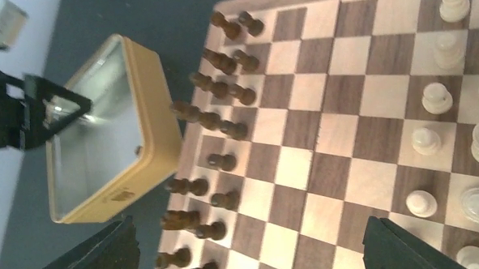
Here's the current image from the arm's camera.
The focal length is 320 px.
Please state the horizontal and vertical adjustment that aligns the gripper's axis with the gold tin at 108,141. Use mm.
left 199 mm, then down 145 mm
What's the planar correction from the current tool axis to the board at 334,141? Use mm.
right 63 mm, then down 40 mm
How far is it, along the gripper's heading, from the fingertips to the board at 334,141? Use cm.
about 13.4 cm
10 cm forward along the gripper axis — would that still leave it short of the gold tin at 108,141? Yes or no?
yes
